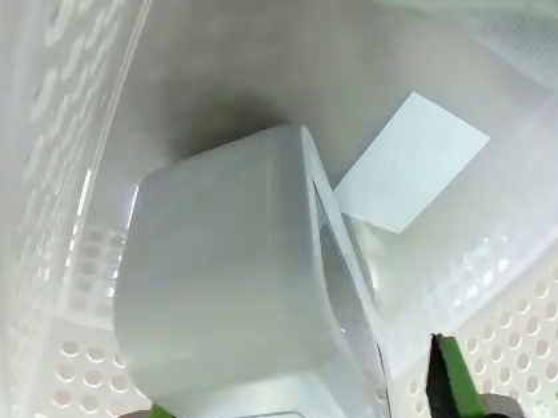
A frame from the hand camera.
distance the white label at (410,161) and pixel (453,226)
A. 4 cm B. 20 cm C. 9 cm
A.
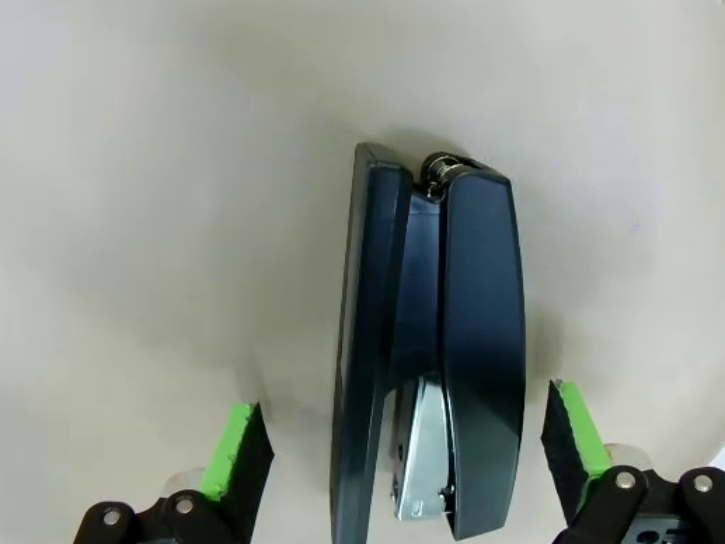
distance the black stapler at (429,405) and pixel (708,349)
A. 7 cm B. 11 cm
B.
